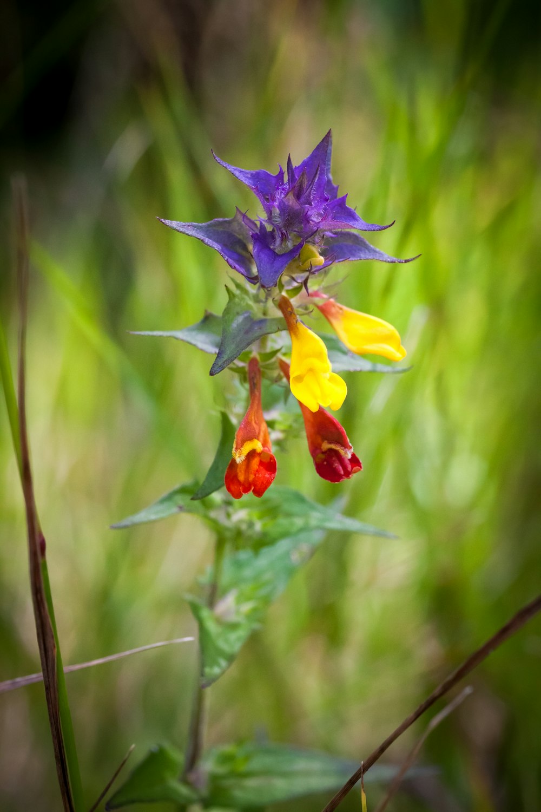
The camera's distance to the wildflower at (x=288, y=222) comes out to 11.1 cm.
The z-distance from the camera to the plant stem at (x=200, y=692) is 13.1 cm.
The Euclidean distance from the plant stem at (x=200, y=692) to the wildflower at (x=288, y=222) measures 7.7 cm.
